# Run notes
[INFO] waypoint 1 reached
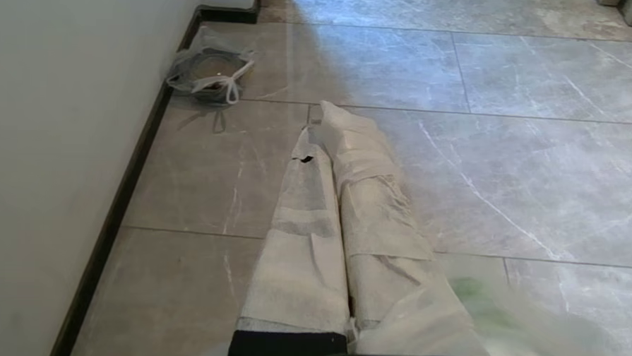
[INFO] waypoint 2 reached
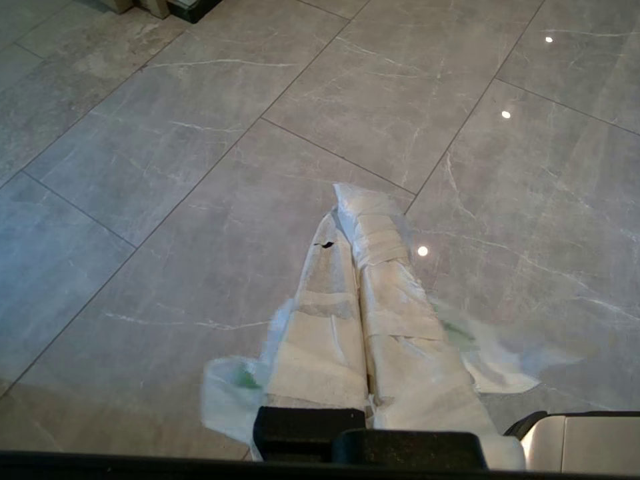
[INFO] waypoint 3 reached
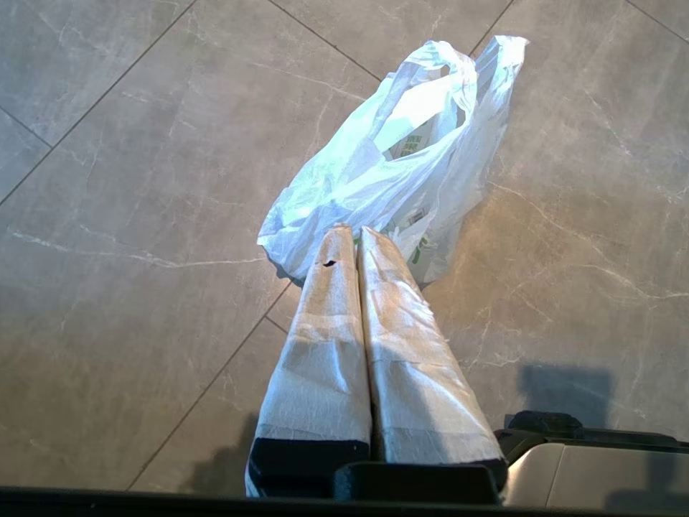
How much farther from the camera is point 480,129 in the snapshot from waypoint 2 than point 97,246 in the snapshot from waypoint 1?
13.9 centimetres
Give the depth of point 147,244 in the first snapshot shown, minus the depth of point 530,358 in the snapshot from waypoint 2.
14.9 centimetres
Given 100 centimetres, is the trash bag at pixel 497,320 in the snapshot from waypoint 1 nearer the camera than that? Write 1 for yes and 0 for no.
1
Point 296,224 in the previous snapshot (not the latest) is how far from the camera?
87.0 centimetres
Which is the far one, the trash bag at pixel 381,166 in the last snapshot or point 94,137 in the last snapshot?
point 94,137 in the last snapshot
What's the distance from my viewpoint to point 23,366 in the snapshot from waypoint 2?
74.5 centimetres
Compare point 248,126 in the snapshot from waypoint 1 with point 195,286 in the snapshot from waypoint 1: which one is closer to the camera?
point 195,286 in the snapshot from waypoint 1
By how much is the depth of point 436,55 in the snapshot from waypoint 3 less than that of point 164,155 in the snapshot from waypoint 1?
65.1 centimetres
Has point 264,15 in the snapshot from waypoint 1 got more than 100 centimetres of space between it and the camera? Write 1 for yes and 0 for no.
1
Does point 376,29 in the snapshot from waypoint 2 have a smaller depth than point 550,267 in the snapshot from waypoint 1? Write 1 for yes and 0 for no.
0
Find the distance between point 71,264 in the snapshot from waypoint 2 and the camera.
83.6 centimetres
